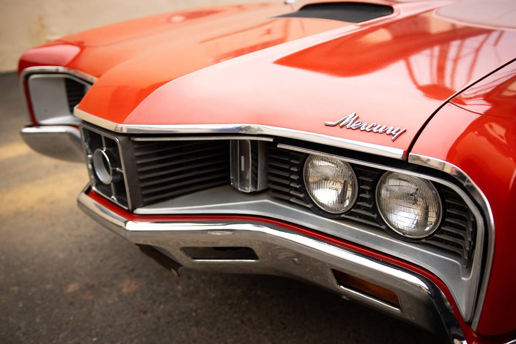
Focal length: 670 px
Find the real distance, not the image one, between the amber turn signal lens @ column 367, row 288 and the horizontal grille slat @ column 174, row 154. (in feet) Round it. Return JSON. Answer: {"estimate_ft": 2}
